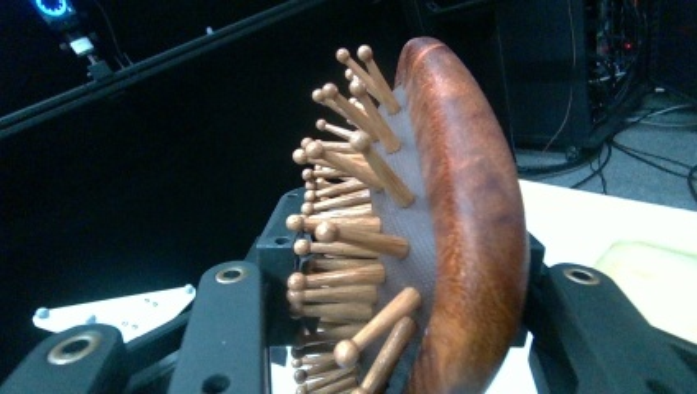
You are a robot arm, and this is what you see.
(1) Is the gap between the camera and the spot at (142, 43) smaller than 1.7 meters?
Solution: Yep.
(2) depth from camera for the spot at (530, 64)
Roughly is fine.
Solution: Estimated at 1.35 meters.
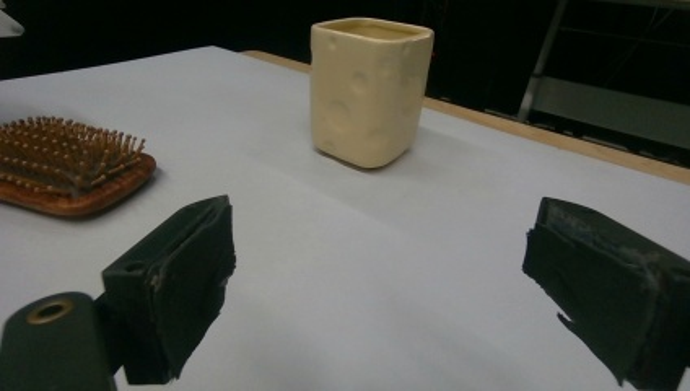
(3) Is the gap between the camera and the spot at (326, 251) smaller than 0.09 meters?
Solution: Nope.
(4) depth from camera for the spot at (305, 160)
Roughly is fine.
Solution: Estimated at 0.32 meters.
